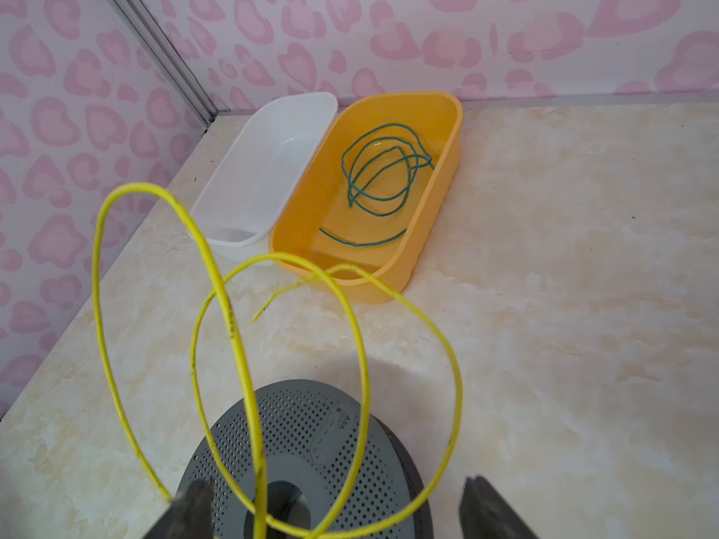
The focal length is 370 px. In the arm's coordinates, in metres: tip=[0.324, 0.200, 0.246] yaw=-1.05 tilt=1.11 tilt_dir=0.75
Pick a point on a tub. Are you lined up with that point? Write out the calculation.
Tub: pixel (445, 181)
Going straight down, the gripper lands at: (464, 536)
Error right in the picture ≈ 0.044 m, ignoring height (the point only appears left of the landing spot because of the viewpoint)
Error up in the picture ≈ 0.298 m
Picture right, in the arm's axes = (cos(yaw), sin(yaw)) = (cos(-1.05), sin(-1.05)) = (0.498, -0.867)
Picture up, in the arm's axes = (-sin(yaw), cos(yaw)) = (0.867, 0.498)
Move = error right · picture right + error up · picture up = 0.044 · (0.498, -0.867) + 0.298 · (0.867, 0.498) = (0.280, 0.110) m
New position = tip + move = (0.324, 0.200) + (0.280, 0.110) = (0.604, 0.310) m
Length of the move = √(0.280² + 0.110²) = 0.301 m
Lined up (within 0.02 m)? 0.301 ≥ 0.02, so no
